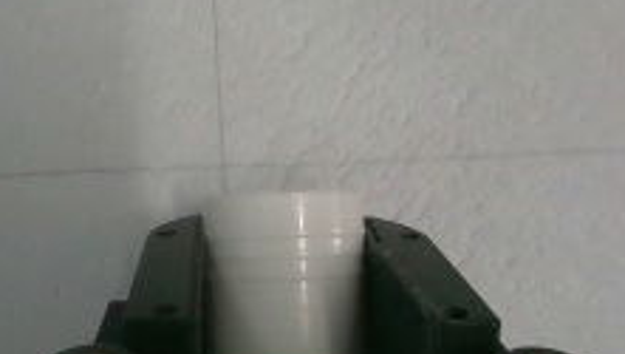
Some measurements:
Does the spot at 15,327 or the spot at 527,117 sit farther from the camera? the spot at 527,117
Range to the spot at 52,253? about 10.7 cm
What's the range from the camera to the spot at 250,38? about 11.6 cm
